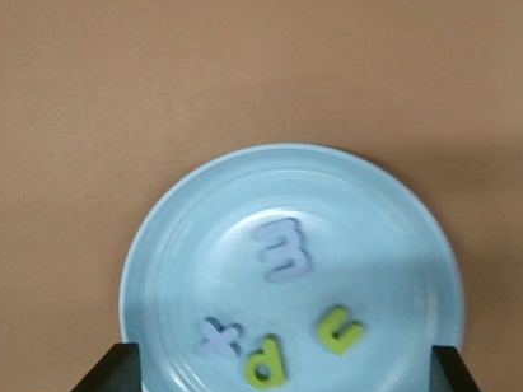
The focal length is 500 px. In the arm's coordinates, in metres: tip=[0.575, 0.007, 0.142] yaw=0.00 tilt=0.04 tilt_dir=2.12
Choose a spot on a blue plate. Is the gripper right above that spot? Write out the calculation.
Blue plate: at (290, 294)
Where the gripper would land: (304, 275)
Offset right in the picture ≈ -0.009 m
Offset up in the picture ≈ -0.013 m
Picture right, in the arm's axes = (cos(yaw), sin(yaw)) = (cos(0.00), sin(0.00)) = (1.000, 0.000)
Picture up, in the arm's axes = (-sin(yaw), cos(yaw)) = (0.000, 1.000)
Move = offset right × picture right + offset up × picture up = -0.009 × (1.000, 0.000) + (-0.013) × (0.000, 1.000) = (-0.009, -0.013) m
Target = tip + move = (0.575, 0.007) + (-0.009, -0.013) = (0.566, -0.006) m
Length of the move = √((-0.009)² + (-0.013)²) = 0.016 m
Lined up (within 0.02 m)? 0.016 < 0.02, so yes
